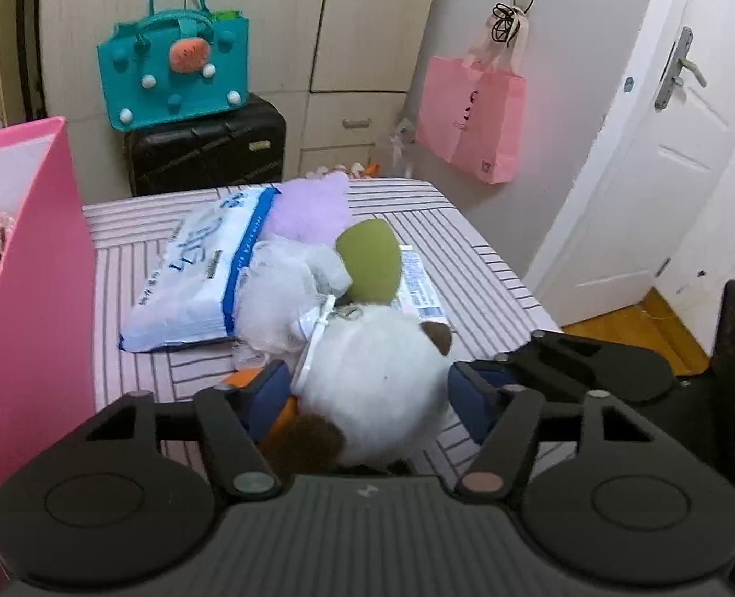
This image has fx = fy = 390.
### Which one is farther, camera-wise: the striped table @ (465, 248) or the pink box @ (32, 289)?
the striped table

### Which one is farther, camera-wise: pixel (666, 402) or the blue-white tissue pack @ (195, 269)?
the blue-white tissue pack @ (195, 269)

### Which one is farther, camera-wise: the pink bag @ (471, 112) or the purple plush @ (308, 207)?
the pink bag

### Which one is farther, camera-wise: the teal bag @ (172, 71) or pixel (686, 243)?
pixel (686, 243)

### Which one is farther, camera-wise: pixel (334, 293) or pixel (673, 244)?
pixel (673, 244)

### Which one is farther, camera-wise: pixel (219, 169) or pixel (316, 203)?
pixel (219, 169)

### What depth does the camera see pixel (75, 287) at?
16.8 cm

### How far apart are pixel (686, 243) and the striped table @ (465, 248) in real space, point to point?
148.3 cm

